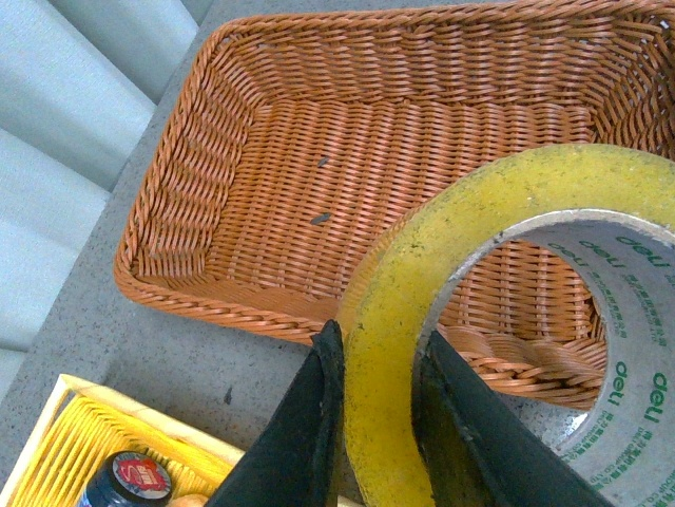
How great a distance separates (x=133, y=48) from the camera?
42.7 cm

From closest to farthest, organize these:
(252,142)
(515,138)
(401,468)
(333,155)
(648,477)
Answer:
(401,468) < (648,477) < (515,138) < (333,155) < (252,142)

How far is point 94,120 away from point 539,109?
1.287 ft

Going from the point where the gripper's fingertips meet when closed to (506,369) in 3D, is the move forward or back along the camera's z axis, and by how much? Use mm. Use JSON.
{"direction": "forward", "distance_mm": 97}

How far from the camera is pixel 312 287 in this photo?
306 mm

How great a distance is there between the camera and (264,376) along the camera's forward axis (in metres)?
0.294

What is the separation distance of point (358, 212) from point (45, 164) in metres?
0.283

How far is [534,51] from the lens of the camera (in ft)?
0.911

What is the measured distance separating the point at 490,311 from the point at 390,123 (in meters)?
0.170

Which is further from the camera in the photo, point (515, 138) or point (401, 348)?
point (515, 138)

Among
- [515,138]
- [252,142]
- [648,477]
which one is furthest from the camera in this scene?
[252,142]

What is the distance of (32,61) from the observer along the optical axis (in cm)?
34.3

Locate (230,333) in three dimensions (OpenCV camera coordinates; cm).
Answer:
(-8.0, 5.5, 31.5)

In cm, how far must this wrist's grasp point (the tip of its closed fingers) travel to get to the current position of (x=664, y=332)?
8.1

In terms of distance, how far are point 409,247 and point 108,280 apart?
0.365 m

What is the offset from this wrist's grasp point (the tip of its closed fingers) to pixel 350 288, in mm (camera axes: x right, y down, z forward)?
(-7, -11, 1)

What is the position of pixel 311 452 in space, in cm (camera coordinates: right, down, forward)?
(-0.4, 2.8, 6.1)

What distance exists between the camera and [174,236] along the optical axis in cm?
32.5

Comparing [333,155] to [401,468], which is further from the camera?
[333,155]

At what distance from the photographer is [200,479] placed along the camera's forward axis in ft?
0.911

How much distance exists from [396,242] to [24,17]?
15.82 inches

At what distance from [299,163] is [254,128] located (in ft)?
0.214

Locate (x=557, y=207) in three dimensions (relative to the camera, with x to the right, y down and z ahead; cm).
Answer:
(4.6, -1.1, 8.7)

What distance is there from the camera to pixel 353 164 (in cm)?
33.7

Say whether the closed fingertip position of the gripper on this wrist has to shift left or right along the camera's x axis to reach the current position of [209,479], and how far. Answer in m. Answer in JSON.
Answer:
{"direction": "left", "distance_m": 0.092}

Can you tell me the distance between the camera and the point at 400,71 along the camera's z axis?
321 millimetres
